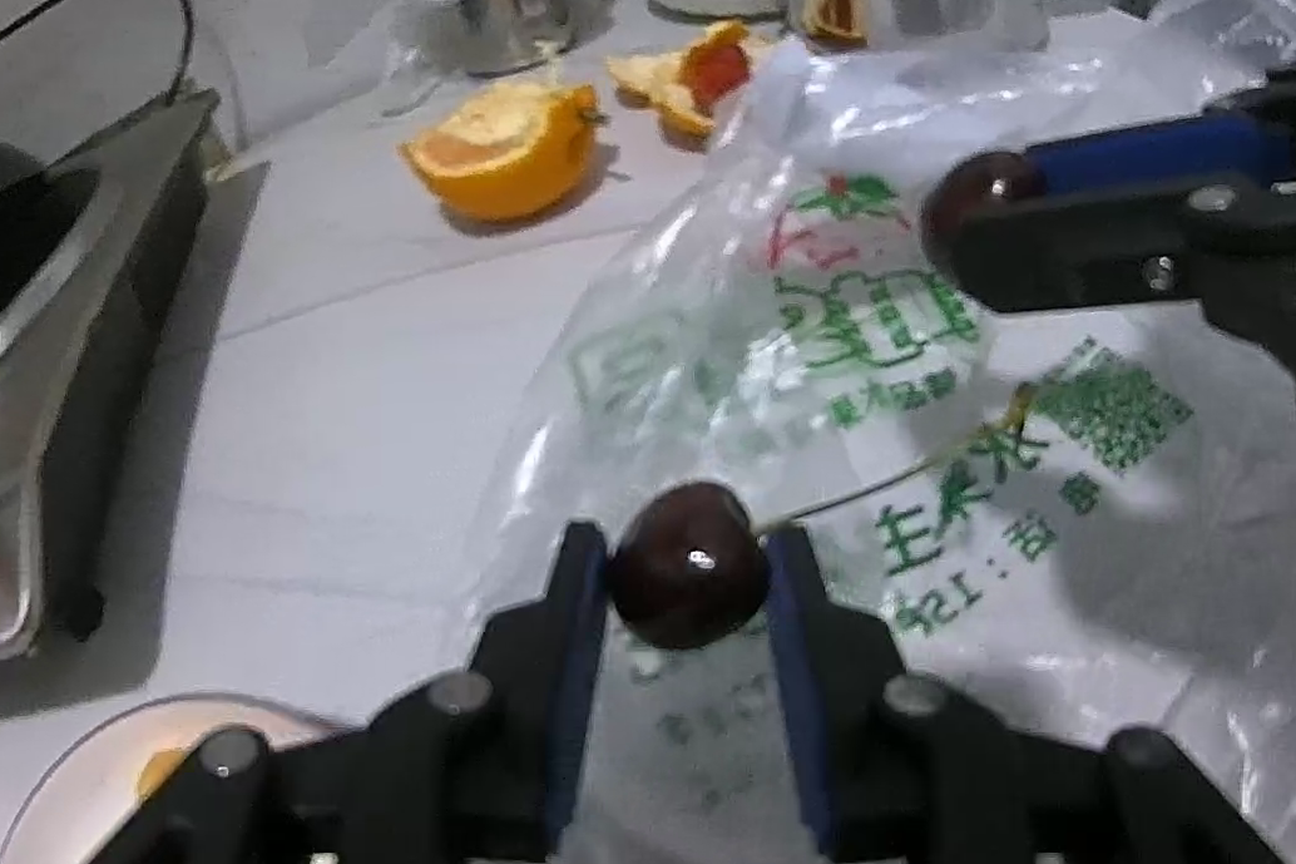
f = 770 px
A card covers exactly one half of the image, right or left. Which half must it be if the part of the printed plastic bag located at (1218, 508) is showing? left
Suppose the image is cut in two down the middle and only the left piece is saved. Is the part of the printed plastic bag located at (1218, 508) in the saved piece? no
